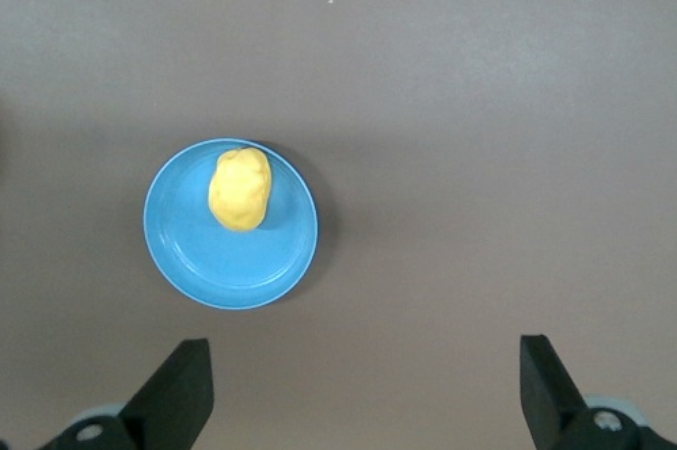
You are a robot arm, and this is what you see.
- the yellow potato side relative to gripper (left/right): Left
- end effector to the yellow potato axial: 387 millimetres
